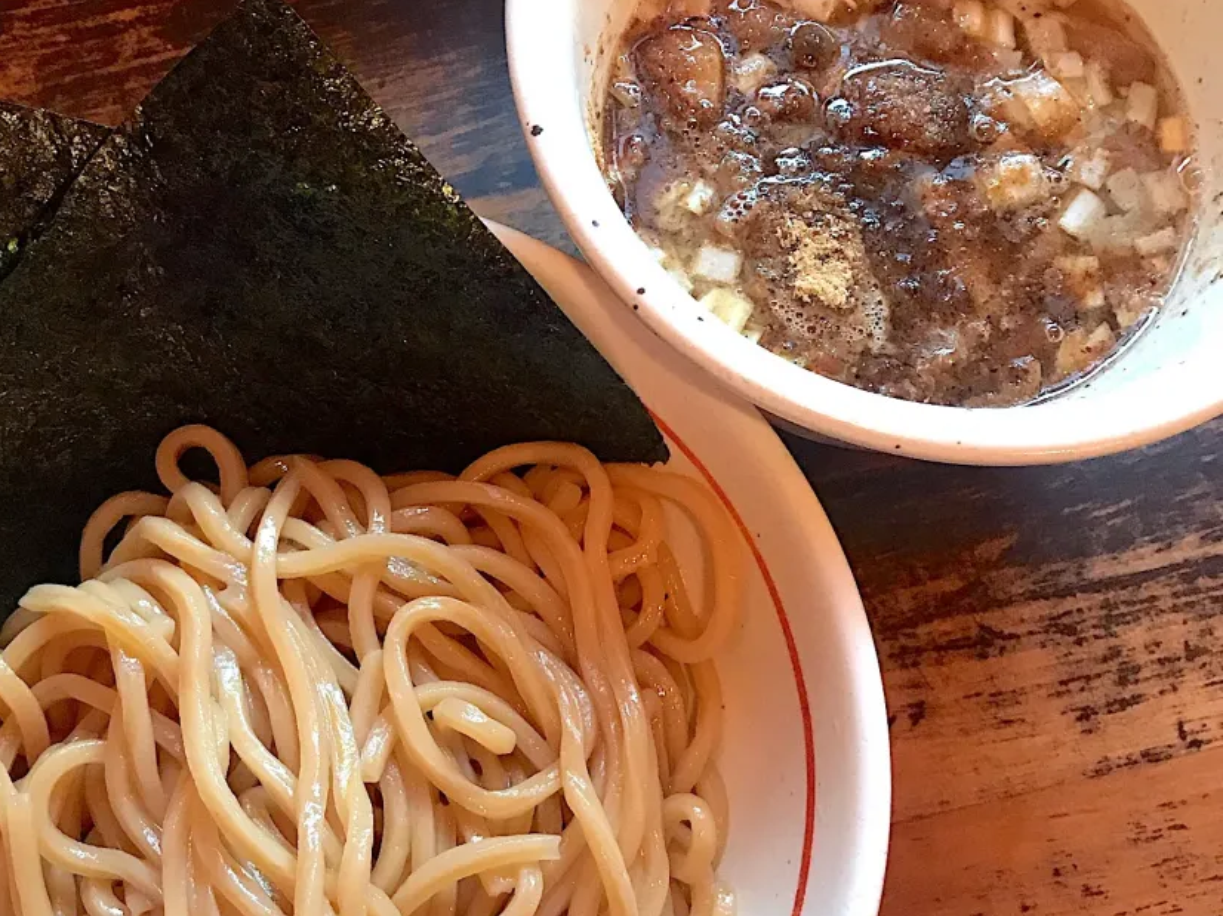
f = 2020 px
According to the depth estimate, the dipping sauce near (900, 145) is 397mm from the camera.
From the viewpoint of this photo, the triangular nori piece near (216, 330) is 378mm away.
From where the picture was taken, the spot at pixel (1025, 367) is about 389mm away.
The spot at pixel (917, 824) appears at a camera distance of 410mm.
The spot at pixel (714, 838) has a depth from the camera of 378mm.
